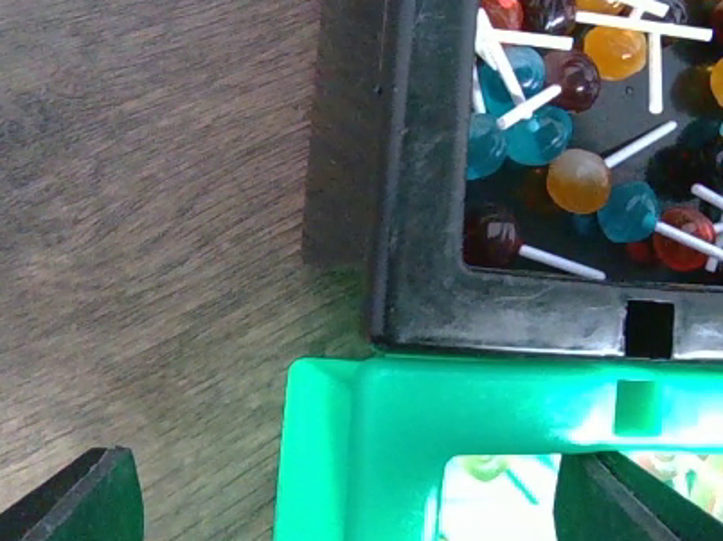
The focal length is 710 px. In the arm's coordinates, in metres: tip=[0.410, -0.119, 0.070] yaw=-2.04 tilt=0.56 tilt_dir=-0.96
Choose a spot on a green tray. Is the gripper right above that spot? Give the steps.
Green tray: pixel (376, 426)
Going straight down, the gripper lands at: (349, 487)
Offset right in the picture ≈ -0.001 m
Offset up in the picture ≈ 0.012 m
Picture right, in the arm's axes = (cos(yaw), sin(yaw)) = (cos(-2.04), sin(-2.04)) = (-0.452, -0.892)
Picture up, in the arm's axes = (-sin(yaw), cos(yaw)) = (0.892, -0.452)
Move = offset right * picture right + offset up * picture up = -0.001 * (-0.452, -0.892) + 0.012 * (0.892, -0.452) = (0.011, -0.005) m
Target = tip + move = (0.410, -0.119) + (0.011, -0.005) = (0.421, -0.124) m
Distance to move = sqrt(0.011^2 + (-0.005)^2) = 0.012 m
Lined up (within 0.02 m)? 0.012 < 0.02, so yes
